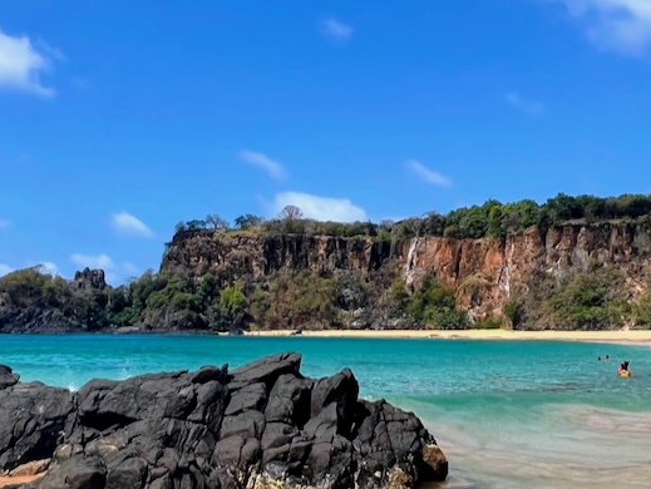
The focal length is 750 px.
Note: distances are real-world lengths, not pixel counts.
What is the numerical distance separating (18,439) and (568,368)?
106 feet

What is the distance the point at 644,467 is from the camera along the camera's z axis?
1193 cm

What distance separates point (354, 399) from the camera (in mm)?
12258

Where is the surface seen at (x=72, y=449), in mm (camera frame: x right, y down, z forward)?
(-3964, 3228, 11748)

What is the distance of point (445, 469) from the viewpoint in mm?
11575

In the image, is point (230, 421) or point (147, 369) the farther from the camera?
point (147, 369)

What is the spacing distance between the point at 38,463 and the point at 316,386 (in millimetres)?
4721

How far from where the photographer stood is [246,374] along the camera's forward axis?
12.9 m

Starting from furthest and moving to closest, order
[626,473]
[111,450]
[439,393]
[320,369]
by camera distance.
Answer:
1. [320,369]
2. [439,393]
3. [626,473]
4. [111,450]

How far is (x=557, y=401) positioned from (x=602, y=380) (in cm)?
972

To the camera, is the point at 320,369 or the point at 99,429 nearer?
the point at 99,429

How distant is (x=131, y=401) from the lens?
12.3 meters

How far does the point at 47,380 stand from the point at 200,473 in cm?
2512

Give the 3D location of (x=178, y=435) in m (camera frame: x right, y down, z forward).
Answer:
(-2.18, 2.86, 11.09)

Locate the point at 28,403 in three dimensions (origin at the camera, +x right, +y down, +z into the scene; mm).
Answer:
(-5122, 2758, 13044)

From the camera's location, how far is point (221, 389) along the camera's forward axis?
473 inches

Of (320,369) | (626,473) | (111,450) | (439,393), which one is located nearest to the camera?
(111,450)

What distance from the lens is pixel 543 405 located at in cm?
2095

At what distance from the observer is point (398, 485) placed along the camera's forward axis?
991 centimetres

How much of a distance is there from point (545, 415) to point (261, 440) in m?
10.7

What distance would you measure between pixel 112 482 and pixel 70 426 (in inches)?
200

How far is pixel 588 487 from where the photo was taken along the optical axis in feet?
34.4
